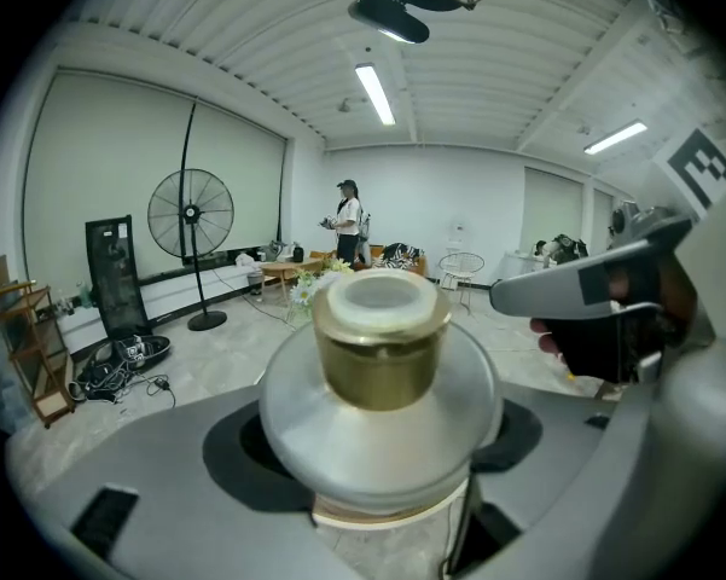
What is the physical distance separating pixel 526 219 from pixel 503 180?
0.84 meters

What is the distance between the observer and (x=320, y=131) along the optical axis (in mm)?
2787

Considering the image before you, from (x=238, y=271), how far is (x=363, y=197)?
2.58 m

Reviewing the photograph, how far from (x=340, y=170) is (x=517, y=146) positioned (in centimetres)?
338.0

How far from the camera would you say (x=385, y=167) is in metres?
3.09

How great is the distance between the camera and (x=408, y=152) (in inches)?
113.33

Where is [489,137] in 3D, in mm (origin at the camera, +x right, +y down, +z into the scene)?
(2193, -2675, 2204)

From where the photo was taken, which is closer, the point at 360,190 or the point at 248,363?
the point at 248,363

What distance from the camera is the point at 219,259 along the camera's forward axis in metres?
2.17

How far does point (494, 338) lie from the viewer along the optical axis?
1.46 m

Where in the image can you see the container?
[378, 402]

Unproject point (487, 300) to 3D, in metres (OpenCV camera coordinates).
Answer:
(1.925, 0.168, 2.504)

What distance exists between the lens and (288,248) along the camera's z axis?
294.4 cm

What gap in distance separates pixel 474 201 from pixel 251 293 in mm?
3907

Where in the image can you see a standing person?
(347, 220)

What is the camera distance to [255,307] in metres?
1.93

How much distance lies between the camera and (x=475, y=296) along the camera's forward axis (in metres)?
2.68

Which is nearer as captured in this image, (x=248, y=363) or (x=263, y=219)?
(x=248, y=363)

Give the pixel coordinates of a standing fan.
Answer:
[190, 220]
